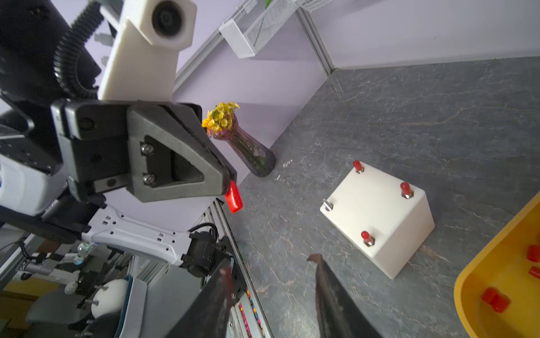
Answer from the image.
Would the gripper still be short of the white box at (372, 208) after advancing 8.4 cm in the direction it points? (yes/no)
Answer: yes
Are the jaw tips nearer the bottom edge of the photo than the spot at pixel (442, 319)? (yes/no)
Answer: No.
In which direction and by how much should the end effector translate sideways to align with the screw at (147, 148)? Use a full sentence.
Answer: To be in line with the screw at (147, 148), the fingertips should slide 3.1 in to the left.
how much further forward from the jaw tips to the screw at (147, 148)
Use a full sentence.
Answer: The gripper's remaining advance to be level with the screw at (147, 148) is 1.8 in.
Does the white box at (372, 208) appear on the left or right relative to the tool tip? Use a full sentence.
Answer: The white box at (372, 208) is positioned to the gripper's right.
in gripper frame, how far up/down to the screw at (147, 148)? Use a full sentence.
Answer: The gripper's vertical error to the screw at (147, 148), expressed in its own frame, is 1.7 in up.
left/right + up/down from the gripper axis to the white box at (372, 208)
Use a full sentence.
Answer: Aligning the claw with the white box at (372, 208) in gripper coordinates takes 5.7 in to the right and 3.5 in down.
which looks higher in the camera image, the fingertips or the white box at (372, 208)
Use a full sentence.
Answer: In the camera image, the white box at (372, 208) appears higher than the fingertips.
